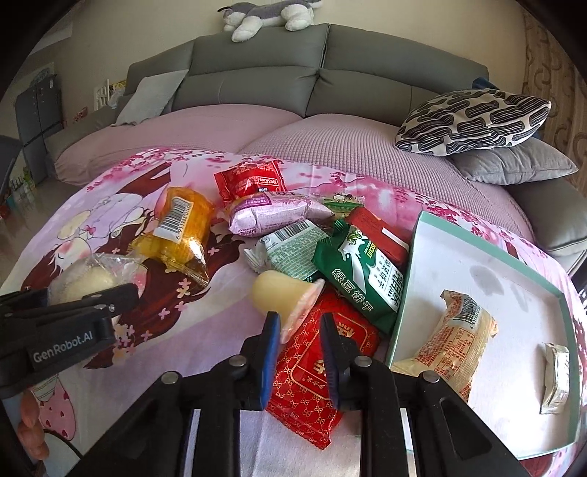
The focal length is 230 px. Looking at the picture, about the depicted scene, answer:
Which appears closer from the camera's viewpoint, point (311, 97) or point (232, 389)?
point (232, 389)

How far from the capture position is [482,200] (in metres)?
0.332

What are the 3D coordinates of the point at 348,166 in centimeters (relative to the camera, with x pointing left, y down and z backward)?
(-9.1, -16.6, -37.5)

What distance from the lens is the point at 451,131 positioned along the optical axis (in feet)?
1.119

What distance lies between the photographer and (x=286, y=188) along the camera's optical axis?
0.288 m

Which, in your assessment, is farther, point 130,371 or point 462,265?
point 462,265

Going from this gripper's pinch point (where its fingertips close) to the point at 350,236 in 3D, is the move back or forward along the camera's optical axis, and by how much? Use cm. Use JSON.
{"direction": "forward", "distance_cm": 2.9}

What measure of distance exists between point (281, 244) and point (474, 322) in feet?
0.518

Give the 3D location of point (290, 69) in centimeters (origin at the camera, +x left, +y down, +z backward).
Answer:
(3.4, -82.8, -72.8)

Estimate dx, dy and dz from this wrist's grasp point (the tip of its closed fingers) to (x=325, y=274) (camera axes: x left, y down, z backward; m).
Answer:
(-0.018, -0.026, -0.030)

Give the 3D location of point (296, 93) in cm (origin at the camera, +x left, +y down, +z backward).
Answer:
(0.5, -69.3, -76.0)

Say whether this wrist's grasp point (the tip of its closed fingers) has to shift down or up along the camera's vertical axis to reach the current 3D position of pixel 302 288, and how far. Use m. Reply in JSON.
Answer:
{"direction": "up", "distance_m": 0.020}

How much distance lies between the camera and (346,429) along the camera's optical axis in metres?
0.109

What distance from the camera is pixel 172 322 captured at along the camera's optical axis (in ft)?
0.498

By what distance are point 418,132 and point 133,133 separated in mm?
939

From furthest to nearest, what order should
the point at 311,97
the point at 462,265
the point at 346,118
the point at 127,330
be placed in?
1. the point at 311,97
2. the point at 346,118
3. the point at 462,265
4. the point at 127,330

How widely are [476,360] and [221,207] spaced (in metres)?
0.281

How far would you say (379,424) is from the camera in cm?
4.6

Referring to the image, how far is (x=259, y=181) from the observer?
0.229m

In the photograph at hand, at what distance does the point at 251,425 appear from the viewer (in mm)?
109

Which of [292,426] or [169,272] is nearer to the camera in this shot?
[292,426]

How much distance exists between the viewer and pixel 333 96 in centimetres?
72.3

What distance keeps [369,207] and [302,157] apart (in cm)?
19.2

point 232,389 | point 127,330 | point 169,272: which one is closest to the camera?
point 232,389

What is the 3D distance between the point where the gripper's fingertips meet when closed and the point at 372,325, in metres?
0.060

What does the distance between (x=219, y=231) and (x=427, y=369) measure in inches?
8.57

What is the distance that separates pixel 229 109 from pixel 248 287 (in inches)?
33.10
